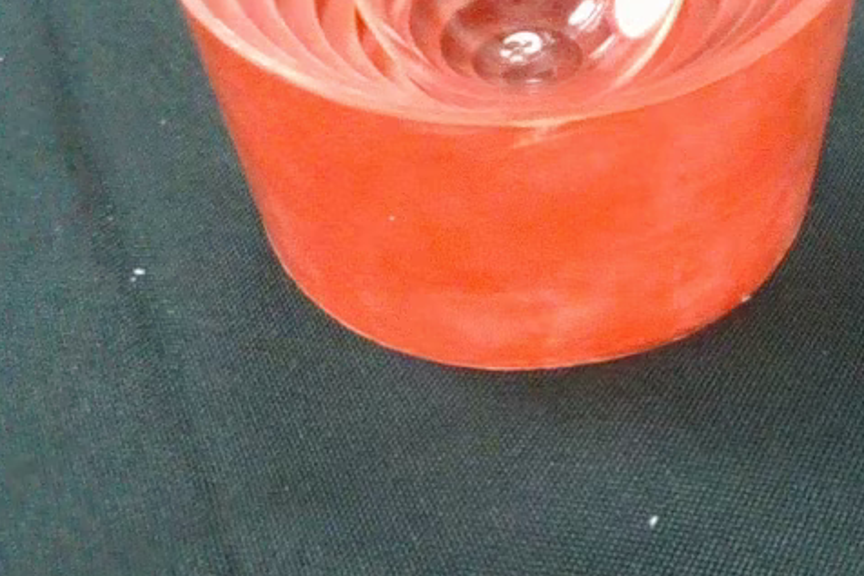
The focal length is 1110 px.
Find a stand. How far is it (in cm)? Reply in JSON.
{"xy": [521, 191], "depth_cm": 13.2}
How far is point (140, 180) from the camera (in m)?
0.184
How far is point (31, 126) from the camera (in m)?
0.192
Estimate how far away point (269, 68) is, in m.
0.129
